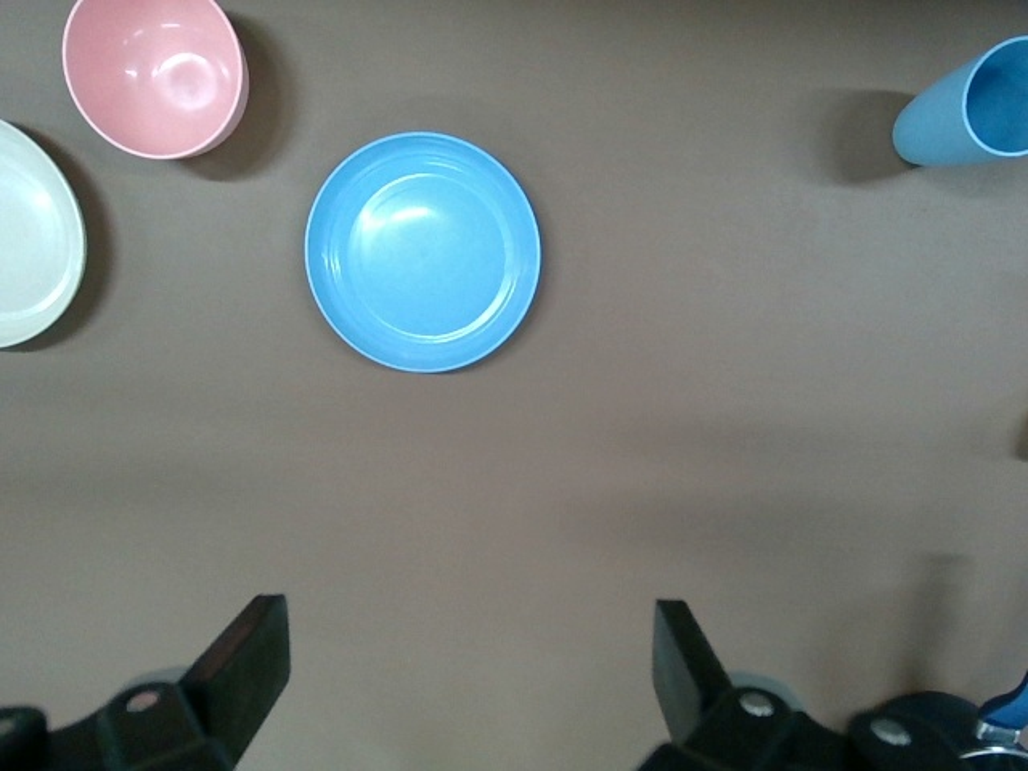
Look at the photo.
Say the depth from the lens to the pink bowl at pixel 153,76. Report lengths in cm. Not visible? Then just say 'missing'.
The distance from the camera to the pink bowl at pixel 153,76 is 51 centimeters.
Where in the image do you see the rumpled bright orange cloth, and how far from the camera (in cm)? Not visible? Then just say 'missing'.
missing
